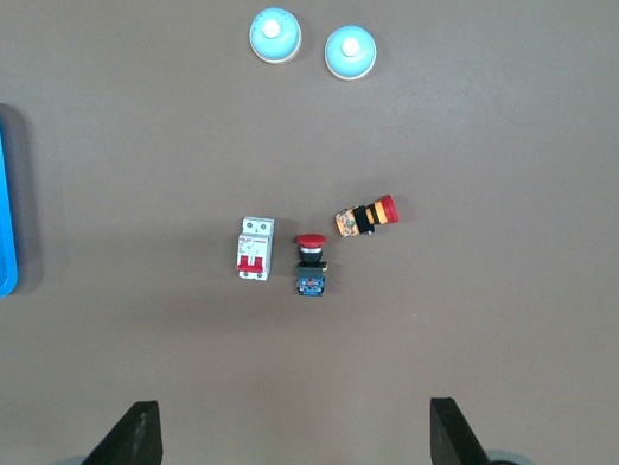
- Is the camera more than 2 metres away from point (132, 298)?
- no
- Range to point (616, 69) in m?
- about 0.555 metres
- How far is point (250, 367) from where the picture was taken in m?
- about 0.662 metres
- In this picture, how far from the camera is point (21, 134) in m?
- about 0.627 metres
- In this picture, how far from the camera is point (361, 416) in m?
- about 0.663 metres
